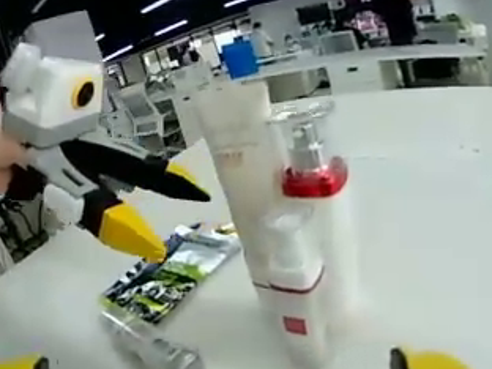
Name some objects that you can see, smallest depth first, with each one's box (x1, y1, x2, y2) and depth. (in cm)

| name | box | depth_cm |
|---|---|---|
| small white bottle | [263, 203, 330, 369] | 17.2 |
| clear bottle with red band | [270, 101, 361, 328] | 18.4 |
| white squeeze tube | [194, 80, 281, 290] | 20.3 |
| blue box | [221, 41, 260, 79] | 279.2 |
| computer monitor | [296, 3, 333, 27] | 425.7 |

